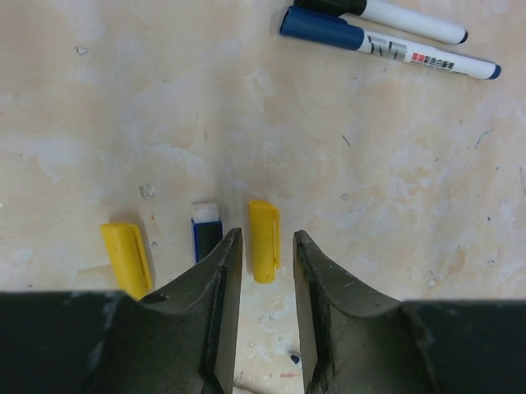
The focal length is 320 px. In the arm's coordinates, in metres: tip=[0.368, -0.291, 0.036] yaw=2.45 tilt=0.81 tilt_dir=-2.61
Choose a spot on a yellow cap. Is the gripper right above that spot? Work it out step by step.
Yellow cap: pixel (263, 240)
Where the gripper would land: (262, 233)
Error right in the image ≈ 0.000 m
Error up in the image ≈ -0.004 m
Image right, in the arm's axes = (cos(yaw), sin(yaw)) = (cos(2.45), sin(2.45)) = (-0.770, 0.638)
Image up, in the arm's axes = (-sin(yaw), cos(yaw)) = (-0.638, -0.770)
Move = error right × image right + error up × image up = 0.000 × (-0.770, 0.638) + (-0.004) × (-0.638, -0.770) = (0.003, 0.003) m
Goal = tip + move = (0.368, -0.291) + (0.003, 0.003) = (0.371, -0.288) m
Length of the move = √(0.003² + 0.003²) = 0.004 m
Lined up (within 0.02 m)? 0.004 < 0.02, so yes
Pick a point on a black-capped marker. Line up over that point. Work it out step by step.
Black-capped marker: pixel (403, 15)
Where the gripper would land: (262, 233)
Error right in the image ≈ 0.073 m
Error up in the image ≈ 0.110 m
Image right, in the arm's axes = (cos(yaw), sin(yaw)) = (cos(2.45), sin(2.45)) = (-0.770, 0.638)
Image up, in the arm's axes = (-sin(yaw), cos(yaw)) = (-0.638, -0.770)
Move = error right × image right + error up × image up = 0.073 × (-0.770, 0.638) + 0.110 × (-0.638, -0.770) = (-0.126, -0.038) m
Goal = tip + move = (0.368, -0.291) + (-0.126, -0.038) = (0.242, -0.329) m
Length of the move = √((-0.126)² + (-0.038)²) = 0.132 m
Already lined up (within 0.02 m)? 0.132 ≥ 0.02, so no
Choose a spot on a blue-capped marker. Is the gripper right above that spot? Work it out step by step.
Blue-capped marker: pixel (386, 45)
Where the gripper would land: (262, 233)
Error right in the image ≈ 0.064 m
Error up in the image ≈ 0.093 m
Image right, in the arm's axes = (cos(yaw), sin(yaw)) = (cos(2.45), sin(2.45)) = (-0.770, 0.638)
Image up, in the arm's axes = (-sin(yaw), cos(yaw)) = (-0.638, -0.770)
Move = error right × image right + error up × image up = 0.064 × (-0.770, 0.638) + 0.093 × (-0.638, -0.770) = (-0.109, -0.031) m
Goal = tip + move = (0.368, -0.291) + (-0.109, -0.031) = (0.259, -0.322) m
Length of the move = √((-0.109)² + (-0.031)²) = 0.113 m
Lined up (within 0.02 m)? 0.113 ≥ 0.02, so no
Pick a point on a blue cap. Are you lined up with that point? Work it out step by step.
Blue cap: pixel (321, 28)
Where the gripper would land: (262, 233)
Error right in the image ≈ 0.026 m
Error up in the image ≈ 0.097 m
Image right, in the arm's axes = (cos(yaw), sin(yaw)) = (cos(2.45), sin(2.45)) = (-0.770, 0.638)
Image up, in the arm's axes = (-sin(yaw), cos(yaw)) = (-0.638, -0.770)
Move = error right × image right + error up × image up = 0.026 × (-0.770, 0.638) + 0.097 × (-0.638, -0.770) = (-0.082, -0.058) m
Goal = tip + move = (0.368, -0.291) + (-0.082, -0.058) = (0.286, -0.349) m
Length of the move = √((-0.082)² + (-0.058)²) = 0.100 m
Lined up (within 0.02 m)? 0.100 ≥ 0.02, so no
